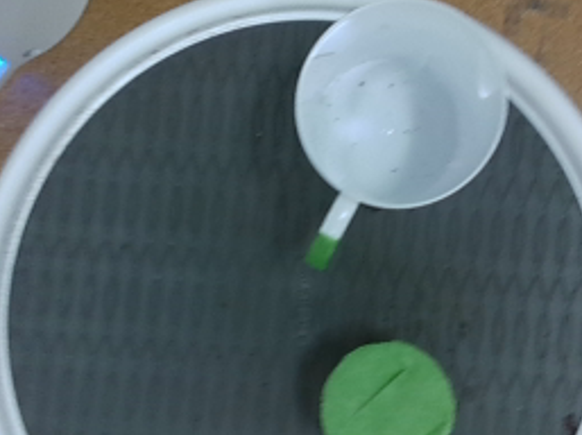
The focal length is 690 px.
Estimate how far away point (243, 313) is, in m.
0.319
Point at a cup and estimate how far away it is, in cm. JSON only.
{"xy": [404, 100], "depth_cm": 30.8}
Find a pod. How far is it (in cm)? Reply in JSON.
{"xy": [388, 404], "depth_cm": 27.6}
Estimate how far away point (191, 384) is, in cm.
31.8
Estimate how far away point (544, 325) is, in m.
0.317
